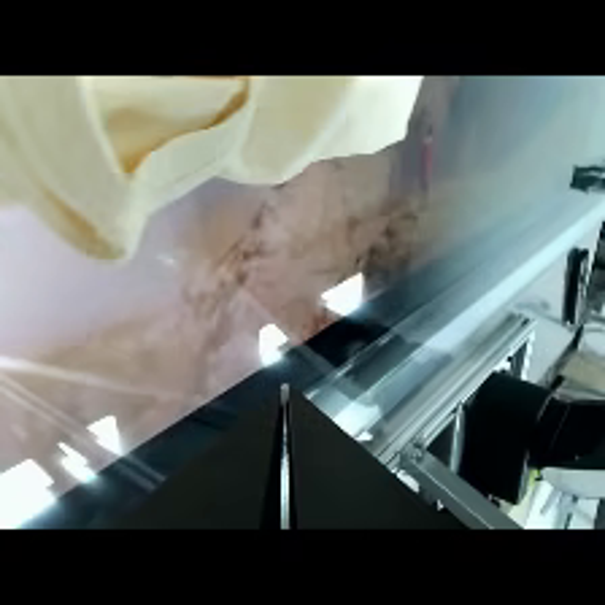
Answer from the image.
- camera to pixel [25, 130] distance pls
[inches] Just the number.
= 7.9
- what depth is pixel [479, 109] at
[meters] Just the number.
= 0.568
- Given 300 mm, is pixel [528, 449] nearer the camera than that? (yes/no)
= no
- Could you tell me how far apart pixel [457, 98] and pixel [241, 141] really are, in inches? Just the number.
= 12.5
